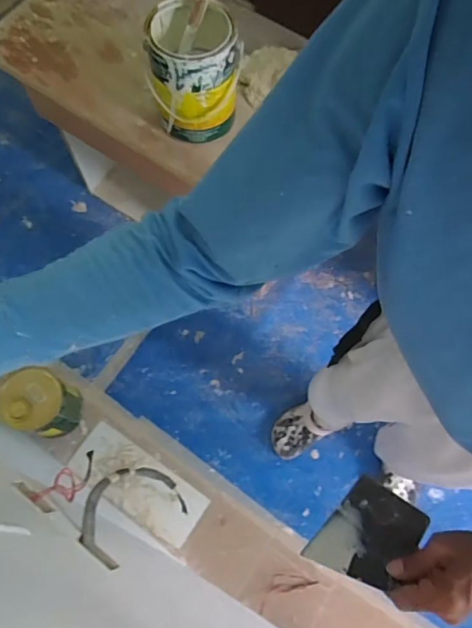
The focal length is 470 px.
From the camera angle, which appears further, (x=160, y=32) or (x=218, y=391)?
(x=218, y=391)

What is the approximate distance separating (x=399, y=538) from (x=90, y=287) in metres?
0.444

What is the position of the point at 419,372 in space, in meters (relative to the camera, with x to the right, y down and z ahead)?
(0.164, 0.052, 0.424)

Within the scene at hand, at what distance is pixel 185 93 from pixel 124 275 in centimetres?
62.1

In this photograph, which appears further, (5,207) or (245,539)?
(5,207)

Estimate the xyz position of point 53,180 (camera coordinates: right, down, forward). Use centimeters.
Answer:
(-68.7, -50.5, 178.6)

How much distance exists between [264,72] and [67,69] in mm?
448

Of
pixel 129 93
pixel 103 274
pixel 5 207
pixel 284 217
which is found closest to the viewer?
pixel 284 217

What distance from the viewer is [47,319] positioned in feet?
1.202

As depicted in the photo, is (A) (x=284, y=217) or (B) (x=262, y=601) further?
(B) (x=262, y=601)

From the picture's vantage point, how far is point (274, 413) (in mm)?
1481

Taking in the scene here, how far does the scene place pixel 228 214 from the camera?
32.7 cm

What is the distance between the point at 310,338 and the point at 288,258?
1.216 meters

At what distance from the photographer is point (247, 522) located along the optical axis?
4.479ft

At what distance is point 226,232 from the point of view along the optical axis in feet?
1.110

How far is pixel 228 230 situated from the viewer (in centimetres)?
33.6

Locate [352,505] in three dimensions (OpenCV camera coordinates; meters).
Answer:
(0.143, 0.236, 0.584)

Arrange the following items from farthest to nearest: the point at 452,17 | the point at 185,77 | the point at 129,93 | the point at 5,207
the point at 5,207, the point at 129,93, the point at 185,77, the point at 452,17

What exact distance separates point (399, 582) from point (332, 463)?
0.946m

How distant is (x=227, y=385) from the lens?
150.3 centimetres

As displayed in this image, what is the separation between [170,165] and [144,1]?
1.632ft

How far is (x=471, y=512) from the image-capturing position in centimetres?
137.6

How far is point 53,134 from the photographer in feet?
6.040
